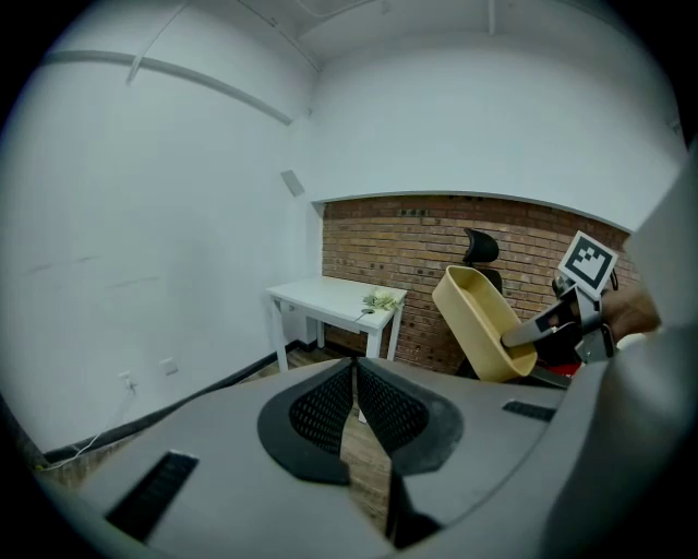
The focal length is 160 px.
Estimate the depth separation of the surface at (431, 311) relative to the surface at (396, 427). A rough figure will do.
1043 millimeters

What distance separates the surface at (468, 198) from the camera? A rough figure will do.
873 millimeters

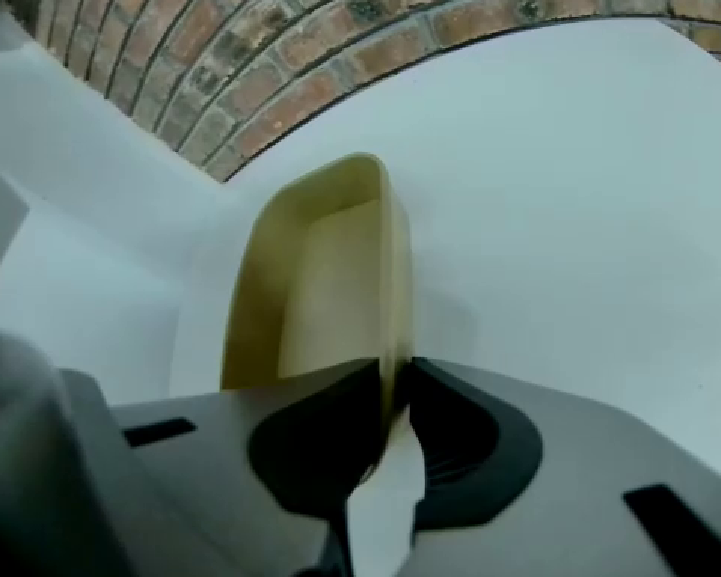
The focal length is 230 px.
Estimate the depth separation of the surface at (255, 83) relative to the surface at (566, 110). A rough figure will do.
146 millimeters

What distance separates the yellow oblong container located at (312, 280) from the camera? A rough figure will do.
166 millimeters

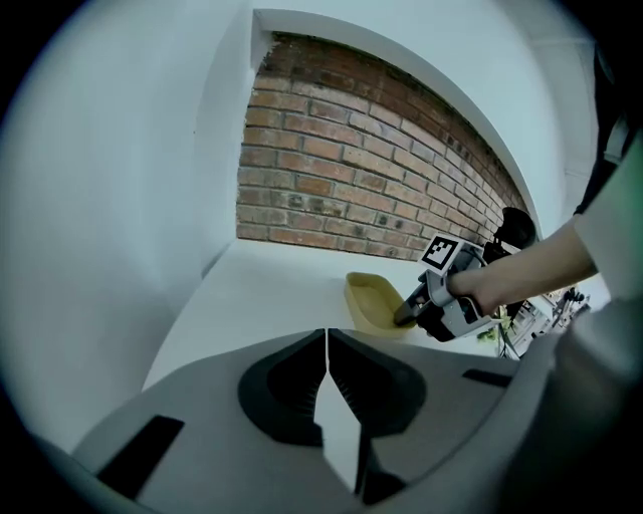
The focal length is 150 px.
Estimate the depth separation of the surface at (338, 239) relative to the surface at (361, 348). A rough figure will do.
469 millimeters

What distance separates the yellow oblong container located at (374, 302) from the camera? A rough figure will do.
335 millimeters

